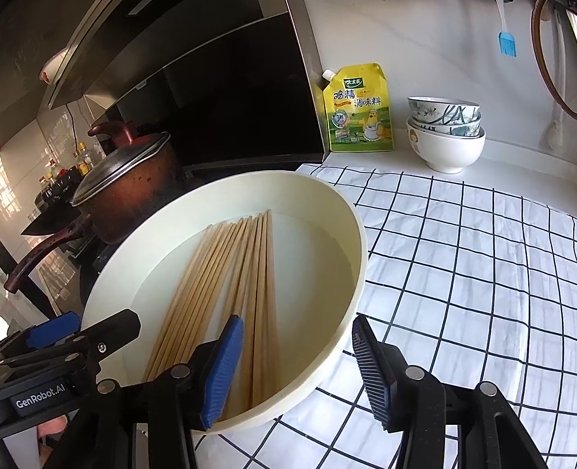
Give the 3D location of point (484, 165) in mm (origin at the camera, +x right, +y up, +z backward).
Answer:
(354, 138, -360)

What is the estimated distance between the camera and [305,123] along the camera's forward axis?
45.5 centimetres

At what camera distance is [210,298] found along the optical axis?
24.5cm

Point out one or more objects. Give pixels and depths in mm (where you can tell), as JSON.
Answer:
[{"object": "black range hood", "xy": [195, 60], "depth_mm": 434}, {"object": "black grid", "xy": [506, 279], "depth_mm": 195}, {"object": "yellow pouch", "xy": [357, 109], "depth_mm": 444}, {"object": "white counter", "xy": [519, 165]}, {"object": "white wall", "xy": [414, 39]}]

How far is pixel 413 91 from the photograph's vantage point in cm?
38.7

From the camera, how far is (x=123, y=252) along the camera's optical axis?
0.28 metres

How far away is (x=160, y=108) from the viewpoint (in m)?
0.57

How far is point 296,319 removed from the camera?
0.21m

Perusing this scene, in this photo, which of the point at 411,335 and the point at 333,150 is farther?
the point at 333,150

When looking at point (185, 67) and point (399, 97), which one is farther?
point (185, 67)

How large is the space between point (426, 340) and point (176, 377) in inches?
7.73

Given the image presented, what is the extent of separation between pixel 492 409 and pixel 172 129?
0.75 m

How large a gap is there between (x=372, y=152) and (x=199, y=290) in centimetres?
39.9

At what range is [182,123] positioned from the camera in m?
0.57

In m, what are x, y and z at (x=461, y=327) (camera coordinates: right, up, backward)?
(0.153, -0.078, -0.178)

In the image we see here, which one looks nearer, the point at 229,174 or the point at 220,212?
the point at 220,212

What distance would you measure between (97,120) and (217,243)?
2.873ft

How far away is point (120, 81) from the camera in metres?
0.55
